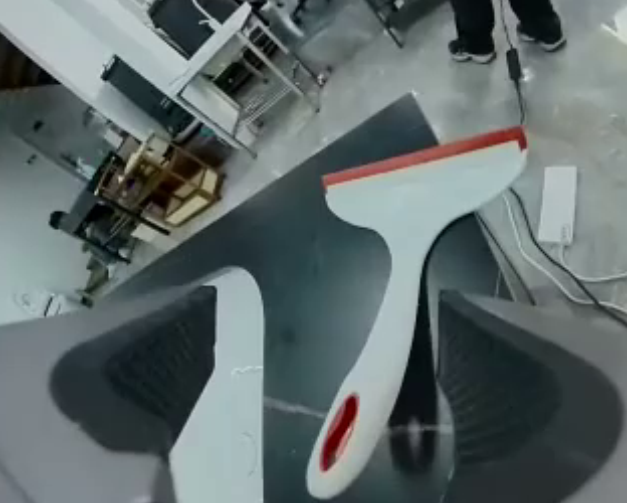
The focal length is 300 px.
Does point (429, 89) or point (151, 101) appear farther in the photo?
point (151, 101)

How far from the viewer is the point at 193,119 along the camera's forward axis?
2.528m

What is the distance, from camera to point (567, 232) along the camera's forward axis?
70.0cm

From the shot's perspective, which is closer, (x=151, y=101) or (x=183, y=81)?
(x=183, y=81)

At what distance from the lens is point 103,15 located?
1395 millimetres

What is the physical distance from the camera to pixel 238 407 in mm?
258

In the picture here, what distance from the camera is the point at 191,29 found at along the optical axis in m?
1.872

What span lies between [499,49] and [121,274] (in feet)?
13.527

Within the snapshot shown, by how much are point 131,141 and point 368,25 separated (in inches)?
97.56

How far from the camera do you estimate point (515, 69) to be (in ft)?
2.967

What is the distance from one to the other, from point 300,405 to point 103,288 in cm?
446.2

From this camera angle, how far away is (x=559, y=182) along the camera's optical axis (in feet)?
2.422

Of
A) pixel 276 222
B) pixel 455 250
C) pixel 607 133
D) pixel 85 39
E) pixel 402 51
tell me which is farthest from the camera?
pixel 85 39

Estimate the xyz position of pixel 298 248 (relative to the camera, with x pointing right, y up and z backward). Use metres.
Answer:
(-0.013, 0.002, -0.276)

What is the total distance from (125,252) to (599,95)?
14.021 ft

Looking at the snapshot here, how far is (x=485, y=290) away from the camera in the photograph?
0.507 feet

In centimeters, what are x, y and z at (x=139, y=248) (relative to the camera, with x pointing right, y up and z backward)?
(-196.3, -5.6, -332.6)

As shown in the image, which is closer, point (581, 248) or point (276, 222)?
point (276, 222)

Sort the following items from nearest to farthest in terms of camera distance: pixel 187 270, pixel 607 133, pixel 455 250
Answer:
1. pixel 455 250
2. pixel 187 270
3. pixel 607 133

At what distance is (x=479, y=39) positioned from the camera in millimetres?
960

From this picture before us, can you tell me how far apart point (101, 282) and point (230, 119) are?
3.143 meters

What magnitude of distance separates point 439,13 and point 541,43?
81.3cm

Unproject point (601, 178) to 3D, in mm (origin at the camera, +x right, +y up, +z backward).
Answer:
(828, 144, -664)
